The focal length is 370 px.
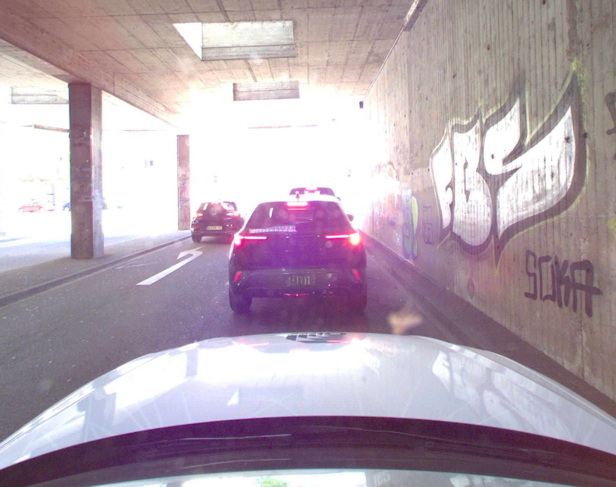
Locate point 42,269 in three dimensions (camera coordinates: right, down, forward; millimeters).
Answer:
(-5241, 466, 7479)

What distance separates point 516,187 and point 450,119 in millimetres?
1932

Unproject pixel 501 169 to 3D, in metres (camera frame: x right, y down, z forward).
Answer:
(2.07, -0.79, 3.82)

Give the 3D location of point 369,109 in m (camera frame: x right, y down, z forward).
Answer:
(2.06, -4.36, 11.58)

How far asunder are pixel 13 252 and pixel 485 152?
12684 millimetres

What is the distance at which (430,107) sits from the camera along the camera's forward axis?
5.84 meters

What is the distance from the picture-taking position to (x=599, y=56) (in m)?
2.37

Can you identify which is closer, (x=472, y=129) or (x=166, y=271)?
(x=472, y=129)

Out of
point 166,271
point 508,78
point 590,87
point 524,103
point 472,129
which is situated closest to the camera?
point 590,87

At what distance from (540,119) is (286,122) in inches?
560

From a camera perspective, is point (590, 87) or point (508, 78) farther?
point (508, 78)

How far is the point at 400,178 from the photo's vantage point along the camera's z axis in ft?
26.4

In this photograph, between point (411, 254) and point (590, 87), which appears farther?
point (411, 254)

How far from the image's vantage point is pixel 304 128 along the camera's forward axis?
17.2 metres

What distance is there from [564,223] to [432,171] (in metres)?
3.21

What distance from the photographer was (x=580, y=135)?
2.66 metres

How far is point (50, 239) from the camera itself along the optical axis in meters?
14.8

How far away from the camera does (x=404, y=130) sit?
295 inches

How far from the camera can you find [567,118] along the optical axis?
2764 millimetres

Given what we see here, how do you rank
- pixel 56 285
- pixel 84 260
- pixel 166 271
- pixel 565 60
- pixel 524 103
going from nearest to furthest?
pixel 565 60 → pixel 524 103 → pixel 56 285 → pixel 166 271 → pixel 84 260

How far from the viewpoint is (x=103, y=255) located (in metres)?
9.06

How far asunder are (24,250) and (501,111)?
13.1 metres

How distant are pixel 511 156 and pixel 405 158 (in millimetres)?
4116
